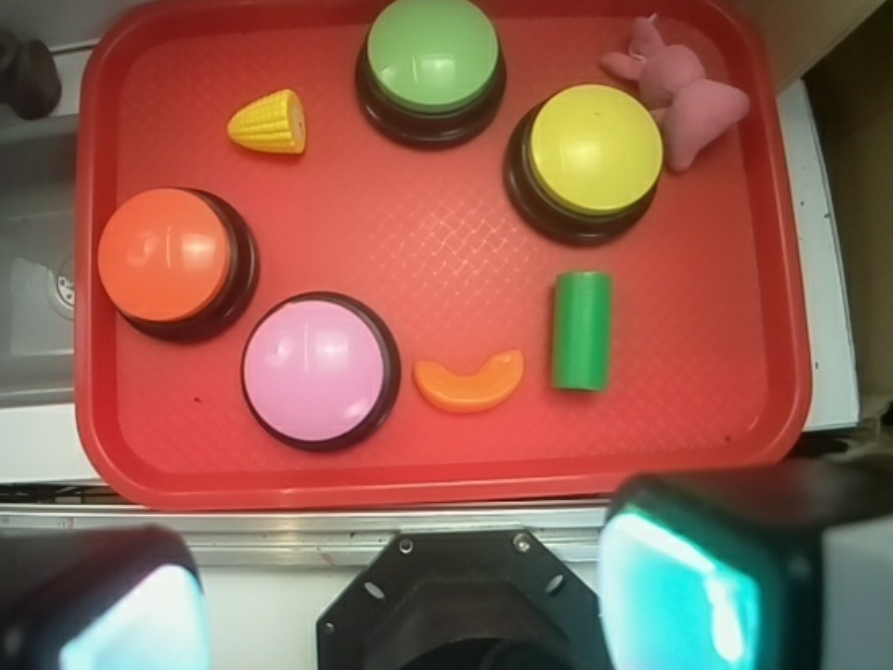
The 3D distance between the green-topped button at (431, 54) and the yellow button at (592, 152) comes to 9.9 cm.
Measured in 3D, the distance from the orange-topped button at (165, 256) to the pink soft toy at (680, 94) is 28.8 cm.
The small yellow corn cob at (270, 122) has a width of 3.0 cm.
The longest visible dimension of the small yellow corn cob at (270, 122) is 4.2 cm.
The distance separating the small yellow corn cob at (270, 122) and the red tray at (761, 296) is roughly 29.4 cm.
